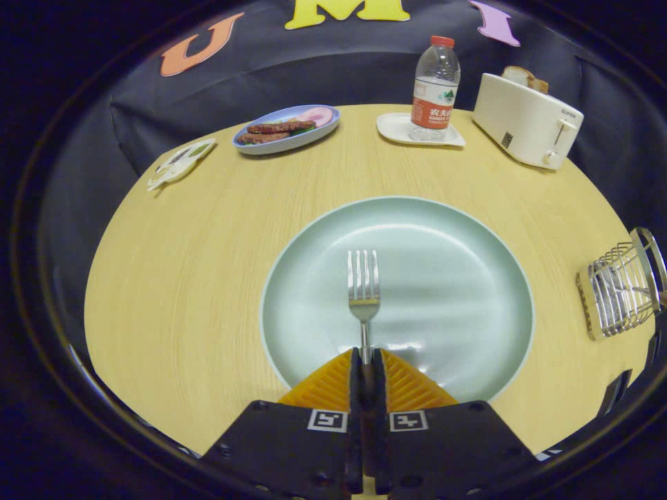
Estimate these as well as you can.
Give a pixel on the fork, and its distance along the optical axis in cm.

(363, 288), 16.7 centimeters

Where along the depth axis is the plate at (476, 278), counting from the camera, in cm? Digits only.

15.5

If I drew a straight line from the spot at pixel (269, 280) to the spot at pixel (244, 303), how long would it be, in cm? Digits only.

4.7

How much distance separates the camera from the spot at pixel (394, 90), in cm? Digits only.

45.4

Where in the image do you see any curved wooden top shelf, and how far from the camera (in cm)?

curved wooden top shelf not found

